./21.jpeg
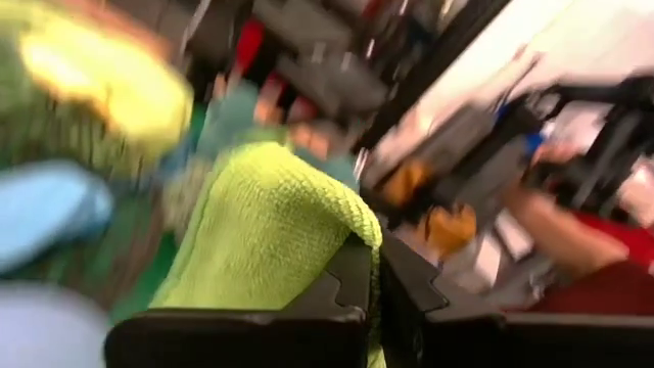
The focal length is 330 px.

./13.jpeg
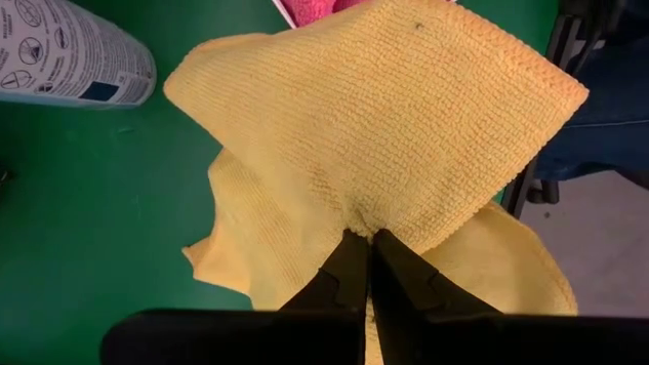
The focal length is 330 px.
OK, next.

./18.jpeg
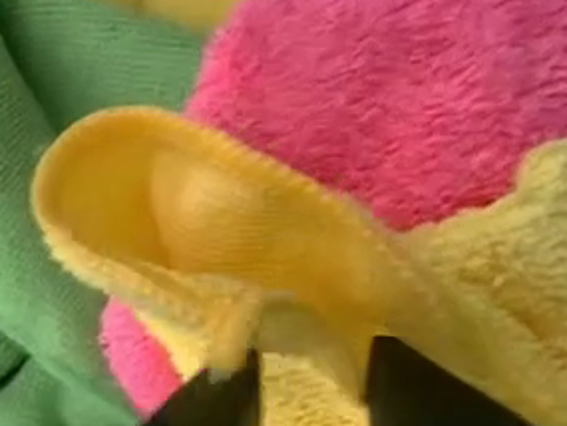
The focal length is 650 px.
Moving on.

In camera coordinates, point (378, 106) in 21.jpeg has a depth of 67cm.
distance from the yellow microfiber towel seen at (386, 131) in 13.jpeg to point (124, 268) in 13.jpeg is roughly 27cm
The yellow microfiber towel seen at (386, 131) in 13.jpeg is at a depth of 11cm.
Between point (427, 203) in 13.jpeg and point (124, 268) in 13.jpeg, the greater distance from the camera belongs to point (124, 268) in 13.jpeg.
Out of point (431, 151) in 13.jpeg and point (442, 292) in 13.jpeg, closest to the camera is point (442, 292) in 13.jpeg.
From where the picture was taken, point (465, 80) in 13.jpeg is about 11cm away.
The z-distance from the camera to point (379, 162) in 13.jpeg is 11cm.
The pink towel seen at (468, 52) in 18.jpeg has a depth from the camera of 12cm.
